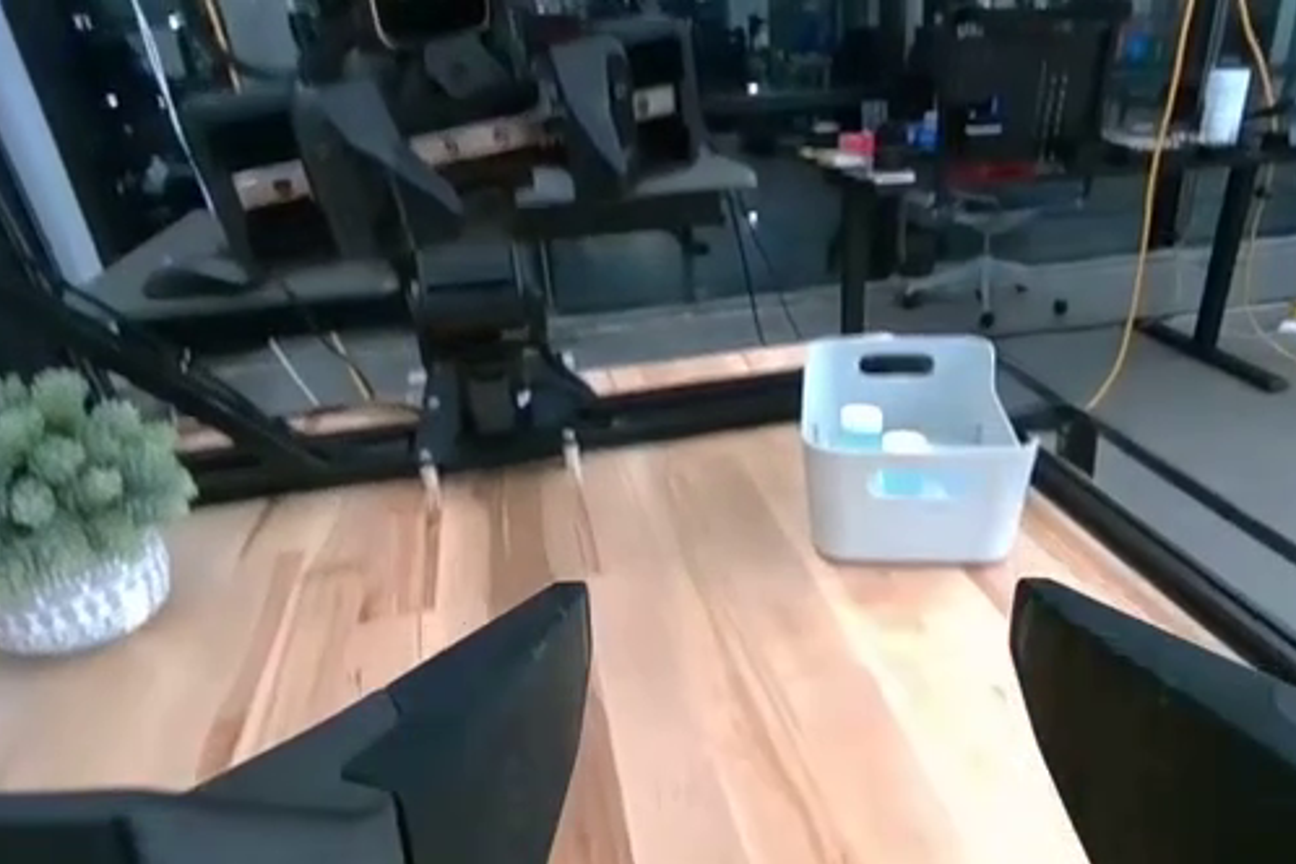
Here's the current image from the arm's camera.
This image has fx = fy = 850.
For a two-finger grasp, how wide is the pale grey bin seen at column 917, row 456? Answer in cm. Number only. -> 13.2
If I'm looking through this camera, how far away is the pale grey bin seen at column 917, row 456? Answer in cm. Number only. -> 48.1
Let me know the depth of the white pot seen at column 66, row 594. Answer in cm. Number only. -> 44.0
